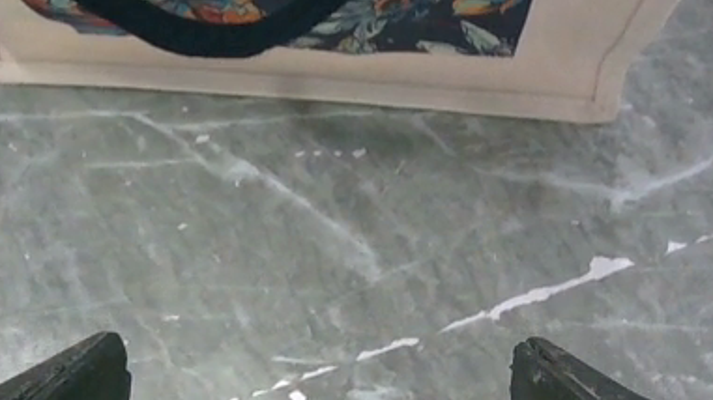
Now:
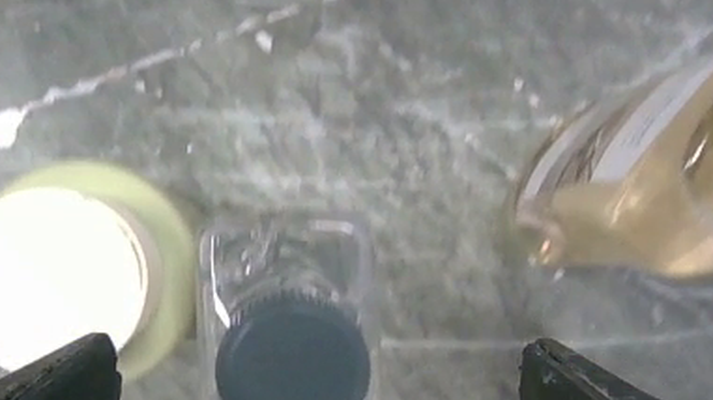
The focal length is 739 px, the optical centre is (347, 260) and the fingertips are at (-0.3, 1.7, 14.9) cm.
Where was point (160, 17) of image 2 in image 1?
[201, 374]
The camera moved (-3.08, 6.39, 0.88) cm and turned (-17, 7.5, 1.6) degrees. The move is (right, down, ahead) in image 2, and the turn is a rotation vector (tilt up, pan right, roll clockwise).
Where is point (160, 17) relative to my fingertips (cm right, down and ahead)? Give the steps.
In image 1: (201, 374)
Lens distortion: small
Corrected for the turn = (201, 374) rotated by (17, -7.5, -1.6) degrees = (97, 159)
Shift in y = 159 - 17 = 142 px
Pixels from centre = 159 - 260 = -101 px
Depth = (focal length · move down - pixels from centre · move ahead) / shift = (739 · 6.39 - (-101) · 0.88) / 142 = (4722.21 - (-88.88)) / 142 = 4811.09 / 142 = 33.9 cm
Right of the camera = (x - centre x) · depth / focal length = (160 - 347) · 33.9 / 739 = -8.6 cm
Down from the camera = (y - centre y) · depth / focal length = (17 - 260) · 33.9 / 739 = -11.1 cm
From the fingertips = (right, down, depth) - fingertips = (-8.6, -11.1, 33.9) - (-0.3, 1.7, 14.9) = (-8.3, -12.8, 19.0) cm
Between the fingers? no
